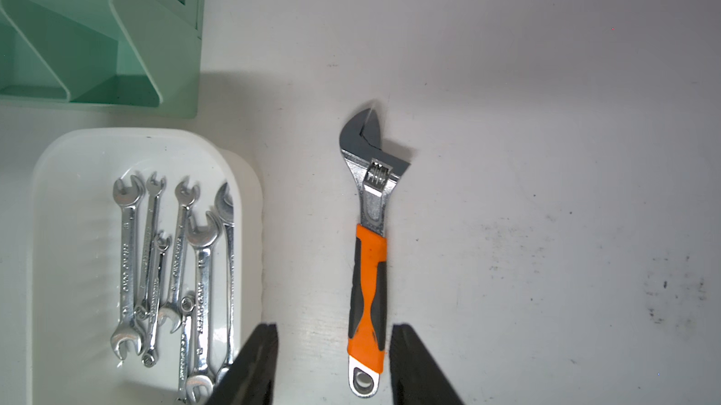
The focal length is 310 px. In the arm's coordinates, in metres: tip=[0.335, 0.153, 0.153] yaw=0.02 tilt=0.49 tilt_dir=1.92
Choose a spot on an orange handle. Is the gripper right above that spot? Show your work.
Orange handle: at (366, 349)
Where the gripper would land: (358, 240)
Gap right in the picture: about 0.007 m
Gap up in the picture: about -0.074 m
Picture right, in the arm's axes = (cos(yaw), sin(yaw)) = (cos(0.02), sin(0.02)) = (1.000, 0.020)
Picture up, in the arm's axes = (-sin(yaw), cos(yaw)) = (-0.020, 1.000)
Move = gap right * picture right + gap up * picture up = 0.007 * (1.000, 0.020) + (-0.074) * (-0.020, 1.000) = (0.008, -0.074) m
Goal = tip + move = (0.335, 0.153) + (0.008, -0.074) = (0.343, 0.079) m
Distance to move = sqrt(0.008^2 + (-0.074)^2) = 0.074 m
Lined up (within 0.02 m)? 0.074 >= 0.02, so no
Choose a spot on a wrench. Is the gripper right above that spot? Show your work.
Wrench: at (129, 195)
Where the gripper would land: (358, 240)
Gap right in the picture: about -0.201 m
Gap up in the picture: about 0.027 m
Picture right, in the arm's axes = (cos(yaw), sin(yaw)) = (cos(0.02), sin(0.02)) = (1.000, 0.020)
Picture up, in the arm's axes = (-sin(yaw), cos(yaw)) = (-0.020, 1.000)
Move = gap right * picture right + gap up * picture up = -0.201 * (1.000, 0.020) + 0.027 * (-0.020, 1.000) = (-0.202, 0.023) m
Goal = tip + move = (0.335, 0.153) + (-0.202, 0.023) = (0.133, 0.176) m
Distance to move = sqrt((-0.202)^2 + 0.023^2) = 0.203 m
Lined up (within 0.02 m)? 0.203 >= 0.02, so no
